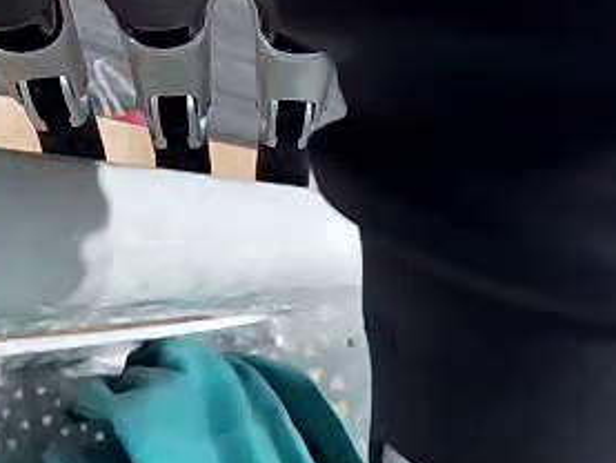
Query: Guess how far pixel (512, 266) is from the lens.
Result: 5.3cm.
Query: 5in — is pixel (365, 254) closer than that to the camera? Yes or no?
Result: Yes.
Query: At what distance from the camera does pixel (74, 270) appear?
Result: 10.6cm.
